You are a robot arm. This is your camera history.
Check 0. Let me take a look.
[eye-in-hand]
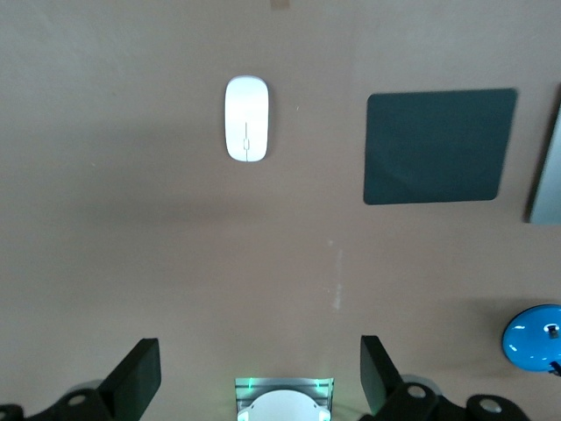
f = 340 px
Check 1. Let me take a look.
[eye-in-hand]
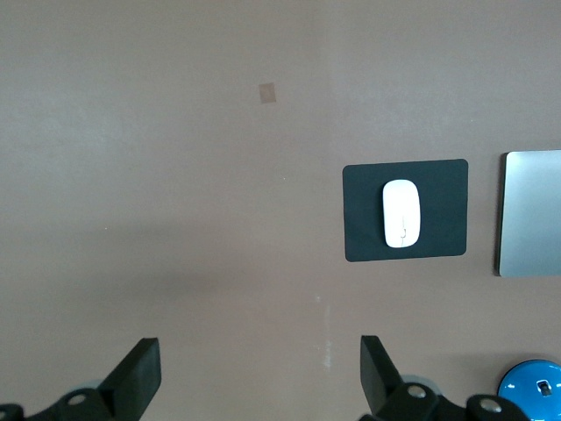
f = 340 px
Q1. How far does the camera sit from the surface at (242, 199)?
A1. Approximately 55.7 centimetres

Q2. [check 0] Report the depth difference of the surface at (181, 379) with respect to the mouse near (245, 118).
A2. Approximately 20.0 centimetres

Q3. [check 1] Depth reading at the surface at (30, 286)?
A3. Approximately 57.7 centimetres

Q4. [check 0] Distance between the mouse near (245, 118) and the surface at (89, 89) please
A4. Approximately 21.4 centimetres

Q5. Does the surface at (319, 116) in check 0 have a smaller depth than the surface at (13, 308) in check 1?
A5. Yes

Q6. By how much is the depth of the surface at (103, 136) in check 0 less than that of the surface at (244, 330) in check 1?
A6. 11.5 centimetres

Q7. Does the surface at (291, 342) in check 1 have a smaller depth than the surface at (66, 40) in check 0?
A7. No

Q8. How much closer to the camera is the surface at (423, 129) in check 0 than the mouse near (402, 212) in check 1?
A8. 7.2 centimetres

